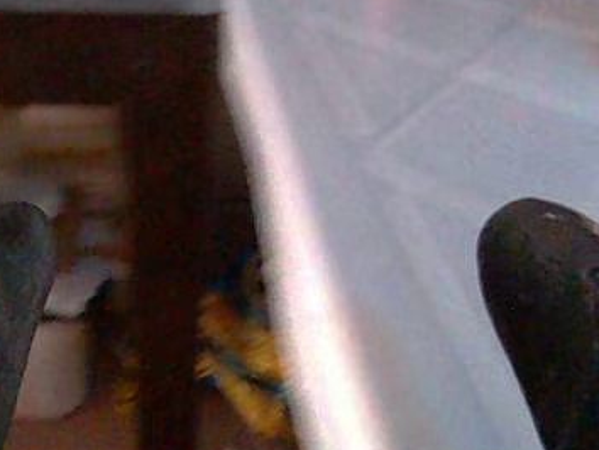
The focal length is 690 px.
Question: What's the camera's distance to the spot at <452, 22>? No need to be exact. Spell it out.
Answer: thirty-five centimetres

Question: From the camera, how far is the spot at <339, 43>? No need to be exact. Spell it out.
Answer: thirty-two centimetres

Question: Give me the range from the camera to the spot at <533, 134>. No need to be exact. Spell it out.
Answer: twenty-six centimetres

